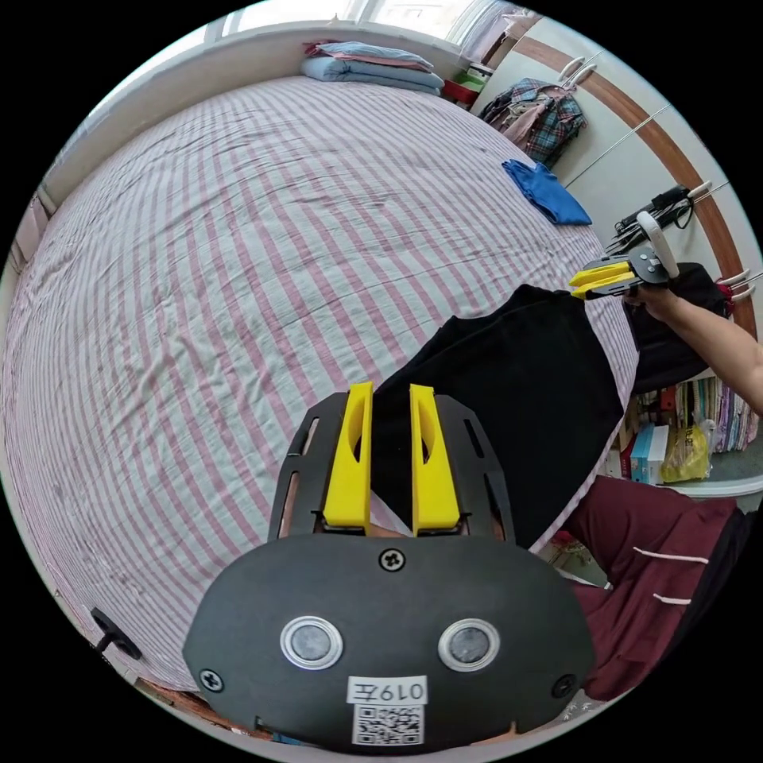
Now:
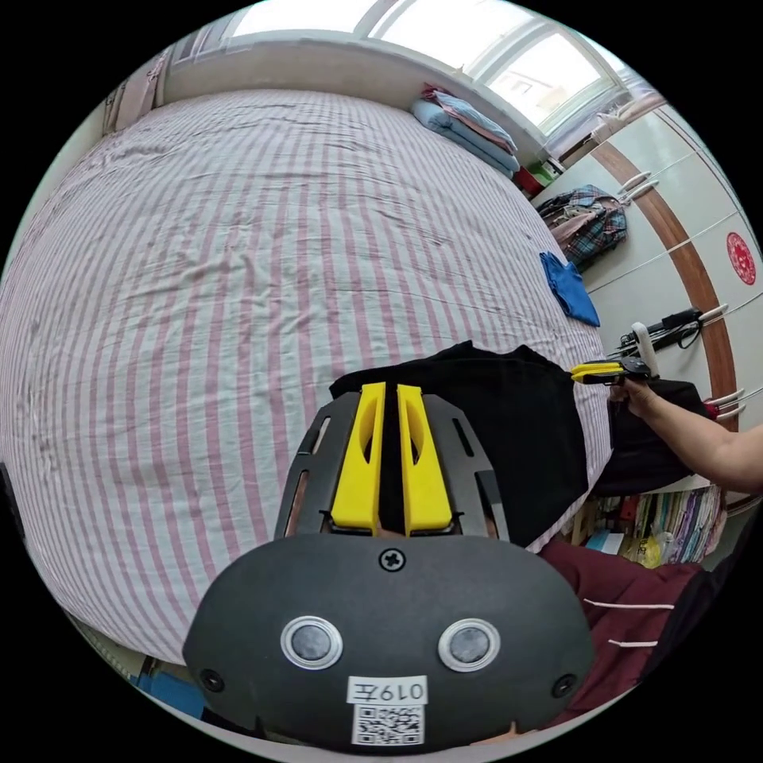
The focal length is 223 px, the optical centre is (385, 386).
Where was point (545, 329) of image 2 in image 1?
[537, 251]
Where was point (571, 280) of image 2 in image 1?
[546, 183]
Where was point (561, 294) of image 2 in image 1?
[541, 202]
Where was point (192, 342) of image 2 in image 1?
[182, 451]
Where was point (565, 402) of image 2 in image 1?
[580, 330]
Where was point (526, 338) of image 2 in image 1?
[519, 273]
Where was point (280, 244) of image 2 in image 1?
[206, 302]
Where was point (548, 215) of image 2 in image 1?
[495, 119]
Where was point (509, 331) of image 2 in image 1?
[498, 274]
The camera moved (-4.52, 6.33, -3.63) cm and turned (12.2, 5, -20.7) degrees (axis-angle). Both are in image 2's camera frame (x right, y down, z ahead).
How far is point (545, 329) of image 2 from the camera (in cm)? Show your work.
In image 1: (537, 251)
Lens distortion: too large to triangulate
Depth by eye: about 43.9 cm
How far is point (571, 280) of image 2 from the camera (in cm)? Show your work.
In image 1: (546, 183)
Lens distortion: too large to triangulate
Depth by eye: about 56.8 cm
